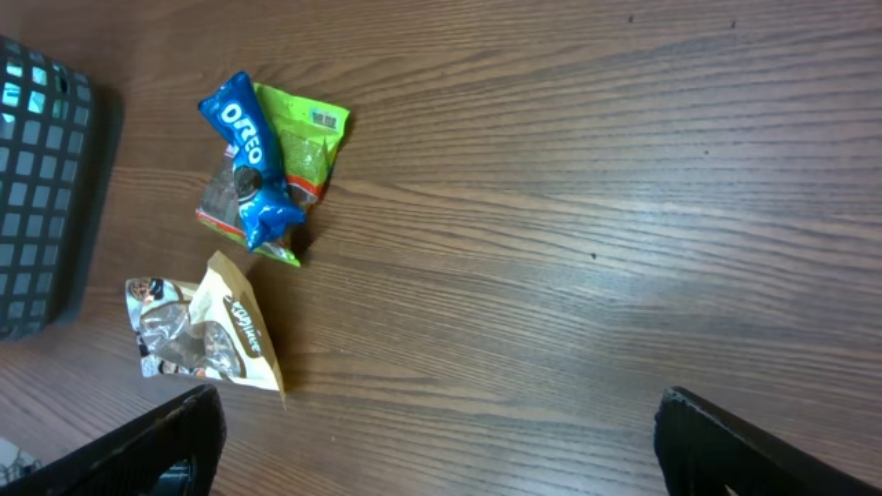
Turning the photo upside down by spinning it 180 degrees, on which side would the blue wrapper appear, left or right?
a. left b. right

b

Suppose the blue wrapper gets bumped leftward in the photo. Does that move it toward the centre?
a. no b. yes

a

